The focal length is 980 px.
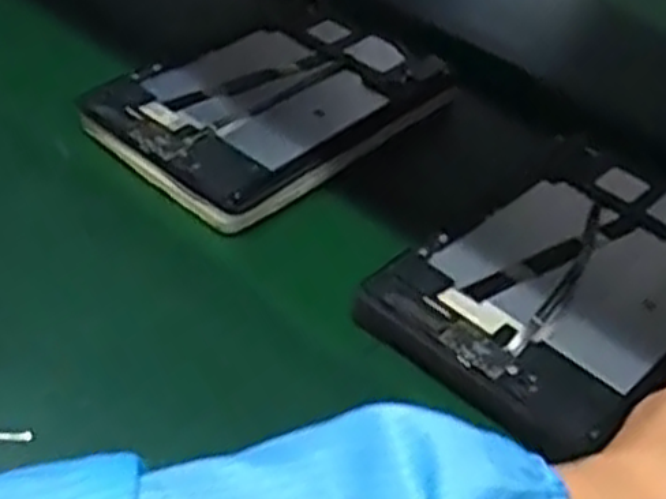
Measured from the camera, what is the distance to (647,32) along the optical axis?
1.666 m

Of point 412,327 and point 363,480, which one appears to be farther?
point 412,327

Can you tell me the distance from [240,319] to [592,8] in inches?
50.34

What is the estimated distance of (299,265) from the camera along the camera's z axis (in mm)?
666

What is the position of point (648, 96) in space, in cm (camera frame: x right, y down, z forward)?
(50.3, -24.6, 159.8)

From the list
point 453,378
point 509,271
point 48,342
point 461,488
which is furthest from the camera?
point 48,342

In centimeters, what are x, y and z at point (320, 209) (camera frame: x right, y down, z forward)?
(-0.9, -2.7, 66.5)

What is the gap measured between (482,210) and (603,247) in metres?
0.076

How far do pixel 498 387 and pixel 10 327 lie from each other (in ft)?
1.072

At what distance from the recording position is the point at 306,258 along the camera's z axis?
0.667 metres

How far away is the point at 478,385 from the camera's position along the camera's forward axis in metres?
0.519

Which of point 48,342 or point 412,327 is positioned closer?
point 412,327

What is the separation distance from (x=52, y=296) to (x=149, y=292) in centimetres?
6.5

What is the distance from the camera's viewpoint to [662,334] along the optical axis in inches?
22.78

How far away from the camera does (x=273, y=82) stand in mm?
704

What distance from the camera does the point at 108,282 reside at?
65.9 centimetres

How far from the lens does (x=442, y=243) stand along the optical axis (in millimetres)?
599

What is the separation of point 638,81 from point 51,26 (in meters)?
1.095

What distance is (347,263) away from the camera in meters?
0.668

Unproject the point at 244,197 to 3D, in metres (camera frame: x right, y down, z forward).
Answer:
(-0.054, -0.032, 0.604)

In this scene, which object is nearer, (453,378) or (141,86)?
(453,378)

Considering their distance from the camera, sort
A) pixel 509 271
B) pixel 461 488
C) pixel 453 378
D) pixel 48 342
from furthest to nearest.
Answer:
pixel 48 342, pixel 509 271, pixel 453 378, pixel 461 488

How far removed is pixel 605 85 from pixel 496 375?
125.1 cm
